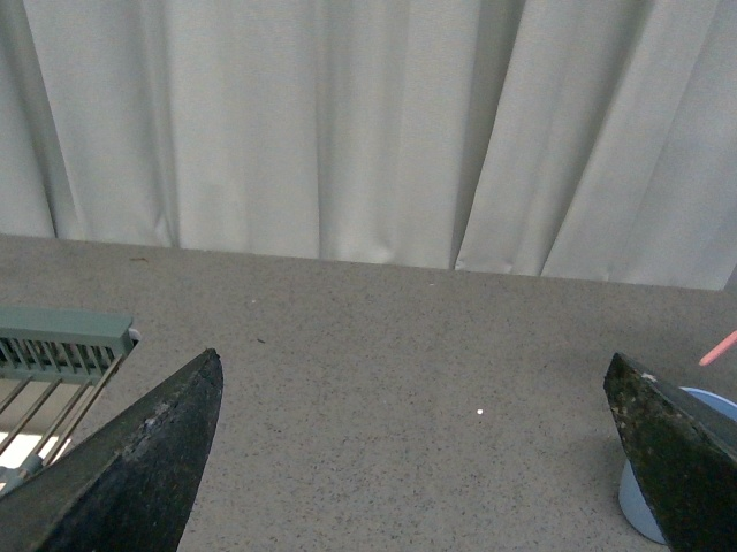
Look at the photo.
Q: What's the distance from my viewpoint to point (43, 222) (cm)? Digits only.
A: 66
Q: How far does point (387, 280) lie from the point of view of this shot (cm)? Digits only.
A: 63
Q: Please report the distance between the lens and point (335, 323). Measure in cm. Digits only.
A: 55
